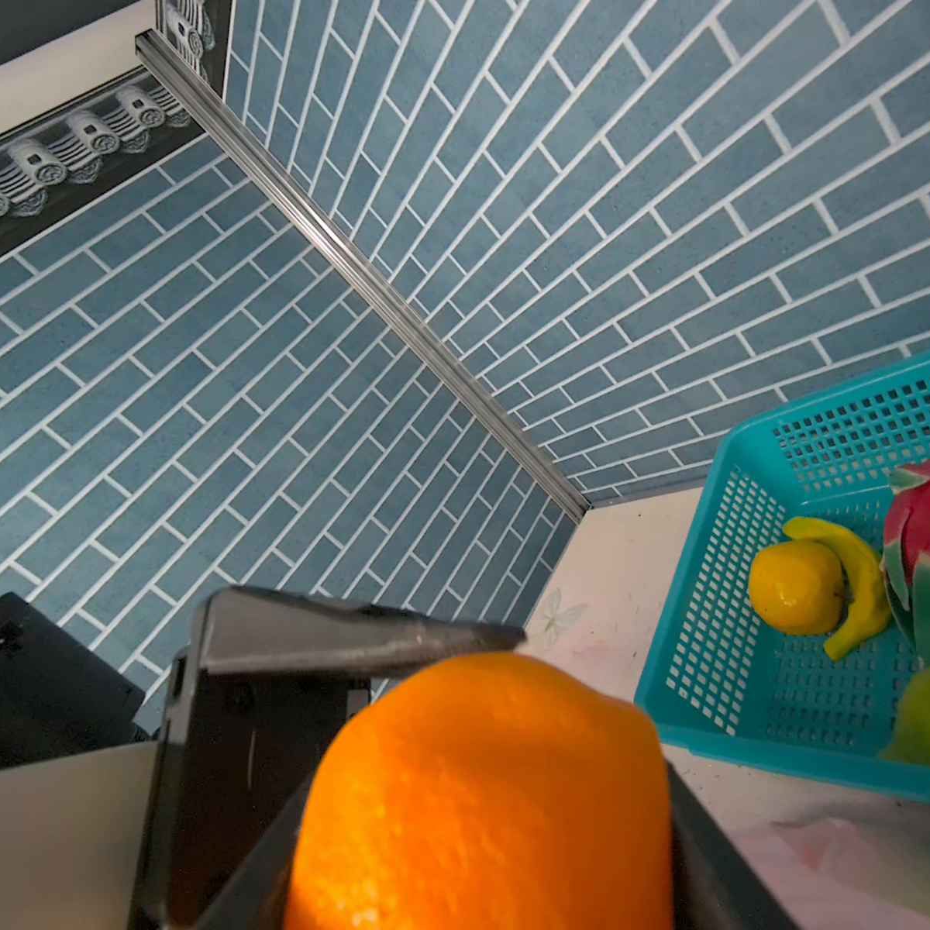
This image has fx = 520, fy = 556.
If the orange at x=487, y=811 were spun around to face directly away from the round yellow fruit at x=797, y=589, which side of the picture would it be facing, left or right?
left

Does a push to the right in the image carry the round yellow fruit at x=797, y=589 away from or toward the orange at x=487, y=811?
away from

